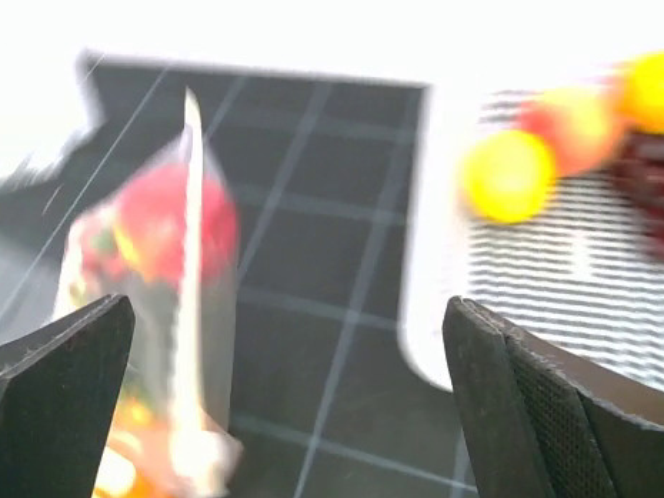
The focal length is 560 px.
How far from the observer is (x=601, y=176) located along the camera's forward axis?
0.52 meters

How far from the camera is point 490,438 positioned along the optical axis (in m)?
0.12

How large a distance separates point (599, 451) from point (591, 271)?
16.69 inches

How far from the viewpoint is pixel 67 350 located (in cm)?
10.5

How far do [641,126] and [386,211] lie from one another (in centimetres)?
21.5

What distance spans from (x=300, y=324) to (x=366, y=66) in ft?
1.08

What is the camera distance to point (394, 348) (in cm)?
44.8

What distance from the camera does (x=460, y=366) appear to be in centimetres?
13.7

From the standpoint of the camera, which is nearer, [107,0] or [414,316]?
[414,316]

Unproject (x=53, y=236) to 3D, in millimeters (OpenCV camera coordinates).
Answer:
(-283, -13, 548)

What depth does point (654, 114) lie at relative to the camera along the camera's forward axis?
426mm

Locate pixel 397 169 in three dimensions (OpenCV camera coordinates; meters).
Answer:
(0.064, -0.079, 0.559)

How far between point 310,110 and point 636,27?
1.059 feet

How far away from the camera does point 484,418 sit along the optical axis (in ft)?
0.40

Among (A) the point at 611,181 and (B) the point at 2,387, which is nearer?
(B) the point at 2,387

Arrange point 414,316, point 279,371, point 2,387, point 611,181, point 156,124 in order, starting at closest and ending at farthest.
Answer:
1. point 2,387
2. point 414,316
3. point 279,371
4. point 611,181
5. point 156,124

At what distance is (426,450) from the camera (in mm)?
402
